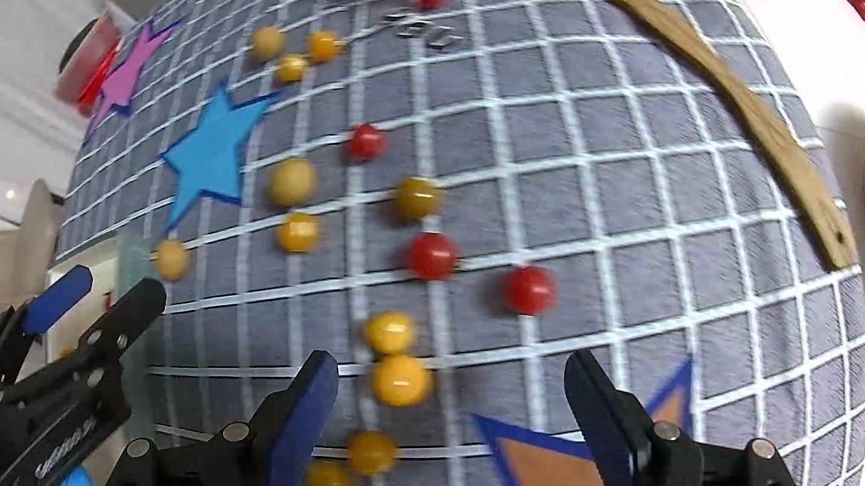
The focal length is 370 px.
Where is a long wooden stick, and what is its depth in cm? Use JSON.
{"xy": [662, 18], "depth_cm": 17.3}
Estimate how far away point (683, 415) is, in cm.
13.7
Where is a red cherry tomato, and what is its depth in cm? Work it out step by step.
Position in the image: (531, 287)
Edge pixels: (505, 290), (555, 290)
Span in pixels = 555 - 505 = 50 px
True span: about 2.1 cm
Distance = focal length * true span / span in pixels = 370 * 2.1 / 50 = 15.5 cm
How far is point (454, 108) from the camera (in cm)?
19.0
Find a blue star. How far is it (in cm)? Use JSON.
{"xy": [205, 157], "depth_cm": 22.3}
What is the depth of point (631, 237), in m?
0.160
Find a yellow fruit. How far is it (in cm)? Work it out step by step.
Position in the image: (390, 328)
Edge pixels: (365, 332), (413, 332)
Span in pixels = 413 - 365 = 48 px
True span: about 2.1 cm
Distance = focal length * true span / span in pixels = 370 * 2.1 / 48 = 16.2 cm
